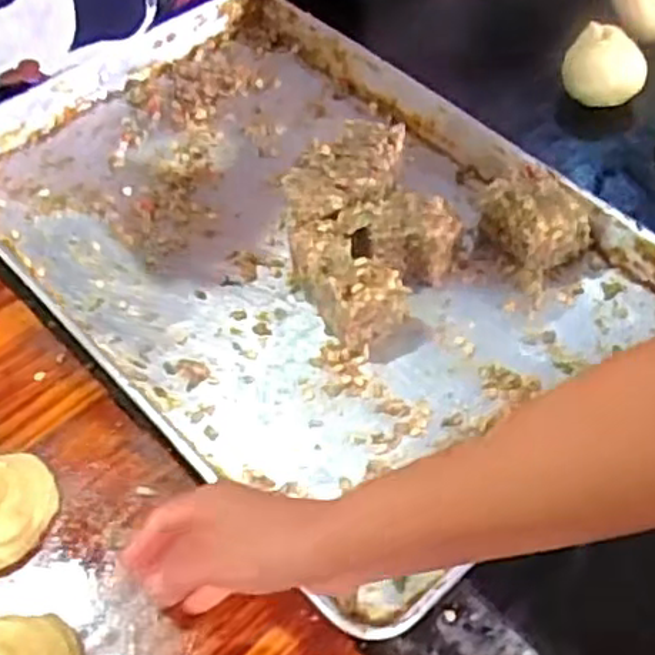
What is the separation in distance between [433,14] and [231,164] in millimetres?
406

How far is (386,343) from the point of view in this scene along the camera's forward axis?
27.56 inches

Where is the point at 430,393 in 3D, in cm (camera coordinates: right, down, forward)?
(8.0, 5.1, 67.3)

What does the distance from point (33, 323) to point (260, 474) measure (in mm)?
217

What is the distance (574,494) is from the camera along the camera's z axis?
0.379 metres

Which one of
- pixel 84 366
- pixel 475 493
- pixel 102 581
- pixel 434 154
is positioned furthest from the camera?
pixel 434 154

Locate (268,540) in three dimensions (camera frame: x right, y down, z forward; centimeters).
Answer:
(-2.9, 10.5, 42.7)

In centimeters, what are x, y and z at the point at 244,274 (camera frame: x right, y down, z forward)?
(-7.2, -4.6, 75.1)

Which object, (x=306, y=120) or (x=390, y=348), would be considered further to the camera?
(x=306, y=120)

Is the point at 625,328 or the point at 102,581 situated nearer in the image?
the point at 102,581

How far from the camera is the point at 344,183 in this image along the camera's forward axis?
732mm

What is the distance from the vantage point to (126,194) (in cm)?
79.8

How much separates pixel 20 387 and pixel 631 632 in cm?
46.3

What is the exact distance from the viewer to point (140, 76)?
889mm

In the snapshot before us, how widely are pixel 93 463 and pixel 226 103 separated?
0.425 metres

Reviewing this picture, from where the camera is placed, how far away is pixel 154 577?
1.581 feet

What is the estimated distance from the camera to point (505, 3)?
3.520 feet

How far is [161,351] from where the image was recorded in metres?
0.698

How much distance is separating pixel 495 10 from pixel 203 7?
389 millimetres

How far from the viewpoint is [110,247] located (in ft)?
2.496

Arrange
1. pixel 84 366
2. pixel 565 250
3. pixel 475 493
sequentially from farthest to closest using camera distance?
pixel 565 250 → pixel 84 366 → pixel 475 493

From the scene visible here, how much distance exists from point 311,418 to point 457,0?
2.109 feet

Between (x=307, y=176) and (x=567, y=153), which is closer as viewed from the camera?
(x=307, y=176)
